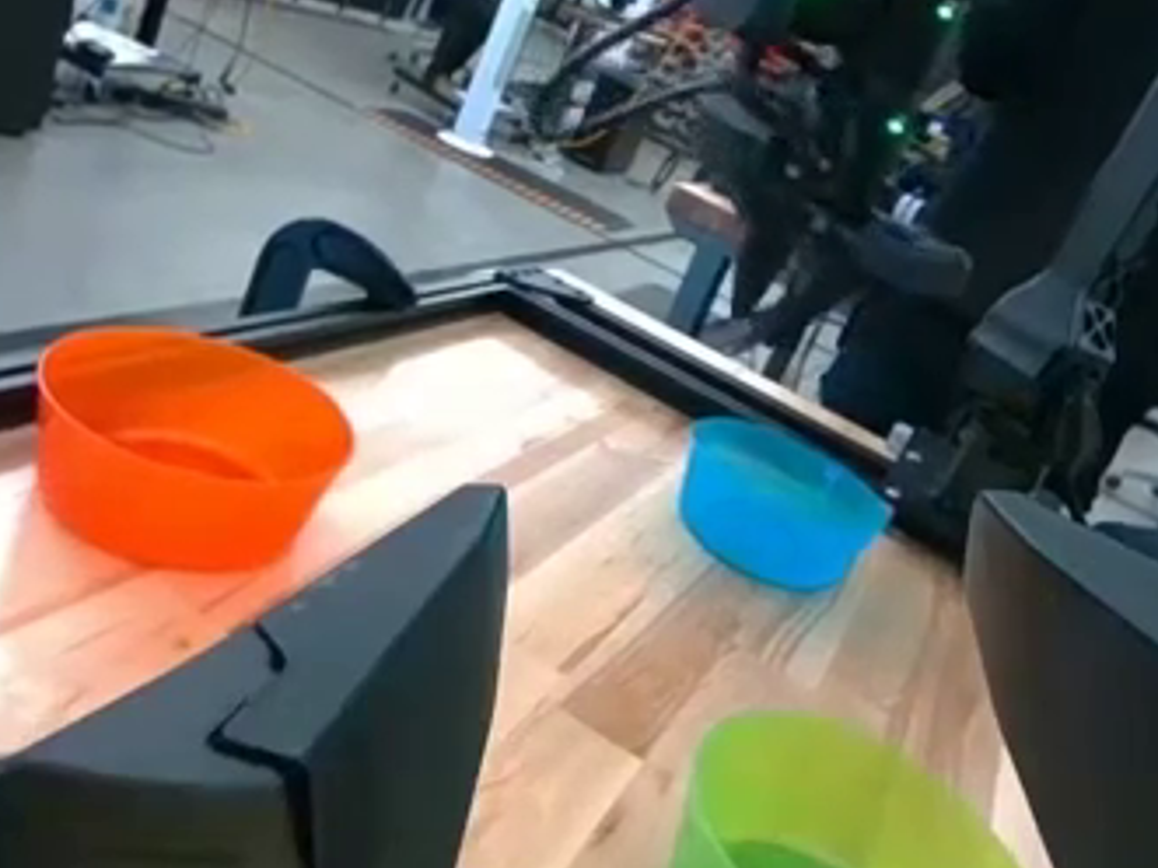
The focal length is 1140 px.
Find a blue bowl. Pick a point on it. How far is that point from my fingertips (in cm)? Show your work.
Where the fingertips would meet: pixel (759, 547), depth: about 11.0 cm
Blue bowl: pixel (774, 509), depth: about 61.0 cm
Forward = object depth - fingertip depth = 61.0 - 11.0 = 50.0 cm
Right of the fingertips: about 5.5 cm
Down from the fingertips: about 6.7 cm
Total distance = sqrt(forward^2 + right^2 + down^2) = sqrt(50.0^2 + 5.5^2 + 6.7^2) = 50.7 cm
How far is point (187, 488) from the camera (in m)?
0.399
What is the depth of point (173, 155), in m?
3.987
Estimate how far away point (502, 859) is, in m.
0.350
